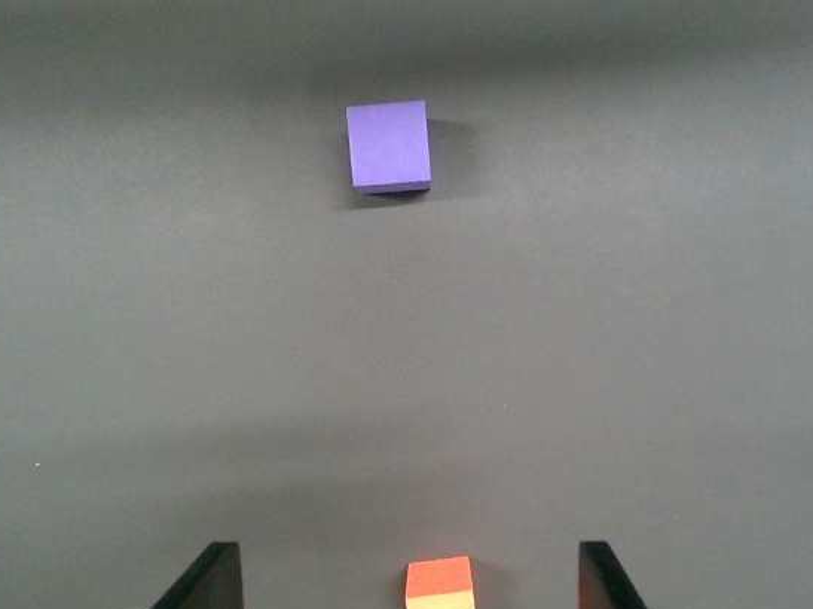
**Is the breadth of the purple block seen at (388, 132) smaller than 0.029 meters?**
No

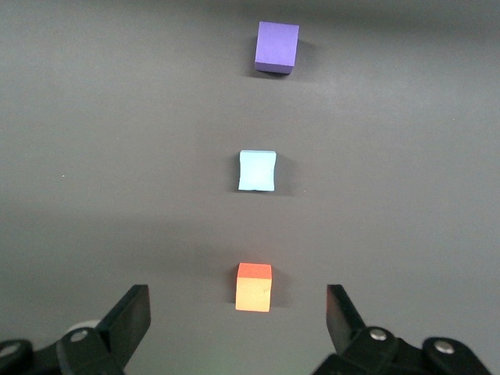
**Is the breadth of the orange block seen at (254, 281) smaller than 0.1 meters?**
Yes

